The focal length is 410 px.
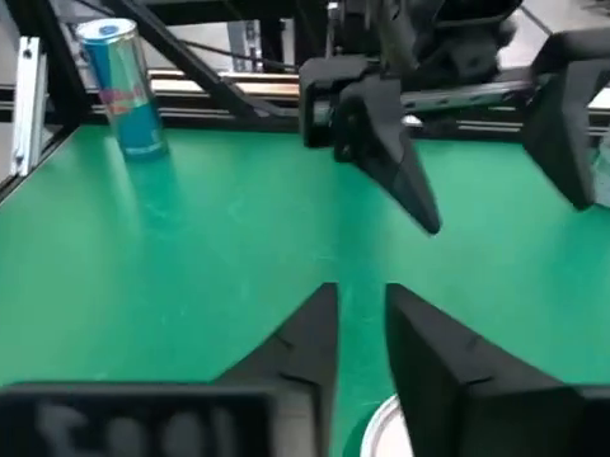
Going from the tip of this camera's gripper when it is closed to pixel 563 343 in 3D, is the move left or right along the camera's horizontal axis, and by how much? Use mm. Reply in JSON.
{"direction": "right", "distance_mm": 170}

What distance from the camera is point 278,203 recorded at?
0.407m

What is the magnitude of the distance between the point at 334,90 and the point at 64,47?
41.4cm

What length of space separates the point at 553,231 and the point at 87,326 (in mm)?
401

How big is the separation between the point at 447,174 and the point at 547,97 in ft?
0.682

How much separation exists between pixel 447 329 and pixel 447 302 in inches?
10.09

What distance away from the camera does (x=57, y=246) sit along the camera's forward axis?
1.214 ft

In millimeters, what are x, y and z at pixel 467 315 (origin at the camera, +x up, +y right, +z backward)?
(-66, 123, -305)

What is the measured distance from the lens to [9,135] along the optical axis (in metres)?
0.517

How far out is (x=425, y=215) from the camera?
190mm

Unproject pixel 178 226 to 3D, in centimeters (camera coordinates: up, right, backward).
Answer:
(0.2, -11.6, -38.6)

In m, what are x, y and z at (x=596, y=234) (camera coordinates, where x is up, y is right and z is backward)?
(-0.005, 0.270, -0.366)

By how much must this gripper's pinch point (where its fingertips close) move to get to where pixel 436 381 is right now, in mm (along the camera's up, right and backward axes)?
(-6, 6, 41)

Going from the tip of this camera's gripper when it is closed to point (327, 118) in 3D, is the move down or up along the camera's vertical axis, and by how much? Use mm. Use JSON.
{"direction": "up", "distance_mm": 80}

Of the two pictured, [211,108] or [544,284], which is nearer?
[544,284]

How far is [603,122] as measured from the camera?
497mm

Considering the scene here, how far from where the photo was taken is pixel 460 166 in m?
0.448

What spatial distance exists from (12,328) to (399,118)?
308mm

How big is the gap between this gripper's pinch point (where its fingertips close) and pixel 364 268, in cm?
23.7

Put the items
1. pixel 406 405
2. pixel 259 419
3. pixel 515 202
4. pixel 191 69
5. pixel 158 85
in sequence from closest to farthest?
1. pixel 259 419
2. pixel 406 405
3. pixel 515 202
4. pixel 191 69
5. pixel 158 85

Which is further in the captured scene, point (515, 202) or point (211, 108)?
point (211, 108)

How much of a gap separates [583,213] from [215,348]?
14.26 inches

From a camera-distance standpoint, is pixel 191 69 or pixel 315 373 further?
pixel 191 69

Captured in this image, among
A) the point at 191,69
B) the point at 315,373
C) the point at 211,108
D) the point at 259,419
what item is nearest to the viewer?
the point at 259,419

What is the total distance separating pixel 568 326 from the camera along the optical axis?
0.969 feet

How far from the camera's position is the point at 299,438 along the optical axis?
1.62 inches

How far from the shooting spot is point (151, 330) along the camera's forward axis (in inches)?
11.92
